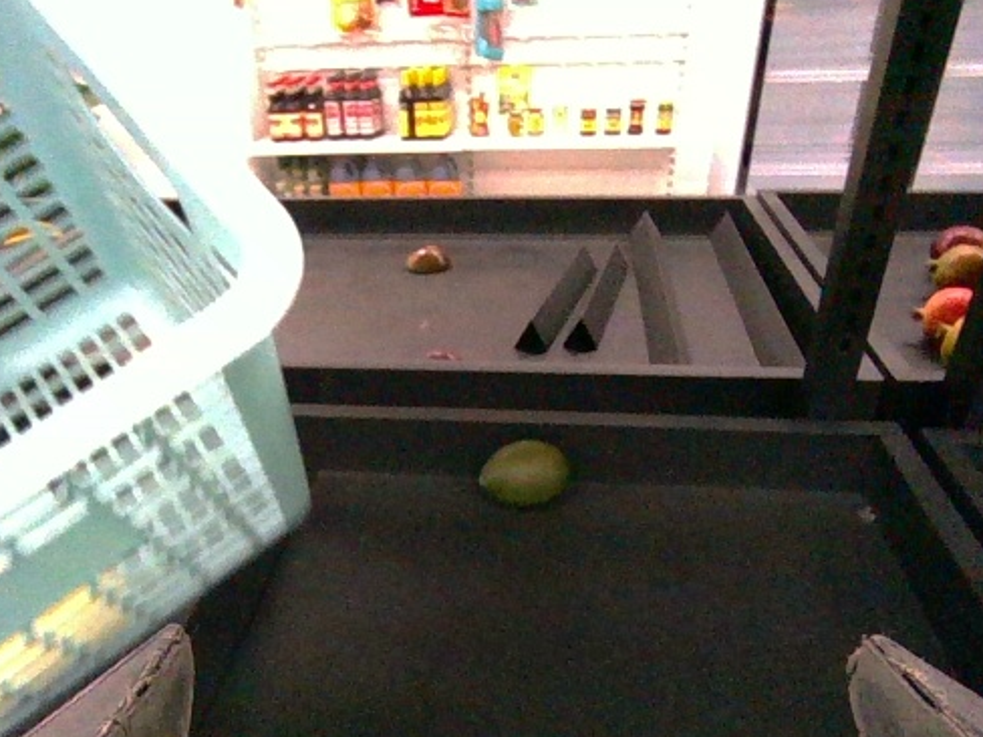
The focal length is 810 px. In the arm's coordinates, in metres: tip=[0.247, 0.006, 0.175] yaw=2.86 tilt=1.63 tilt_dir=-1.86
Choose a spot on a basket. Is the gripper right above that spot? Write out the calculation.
Basket: at (35, 391)
Going straight down, the gripper lands: below the picture
Gap right in the picture ≈ -0.251 m
Gap up in the picture ≈ 0.348 m
Picture right, in the arm's axes = (cos(yaw), sin(yaw)) = (cos(2.86), sin(2.86)) = (-0.961, 0.278)
Picture up, in the arm's axes = (-sin(yaw), cos(yaw)) = (-0.278, -0.961)
Move = gap right · picture right + gap up · picture up = -0.251 · (-0.961, 0.278) + 0.348 · (-0.278, -0.961) = (0.144, -0.404) m
Goal = tip + move = (0.247, 0.006) + (0.144, -0.404) = (0.391, -0.398) m
Distance to move = √(0.144² + (-0.404)²) = 0.429 m
Lined up (within 0.02 m)? 0.429 ≥ 0.02, so no
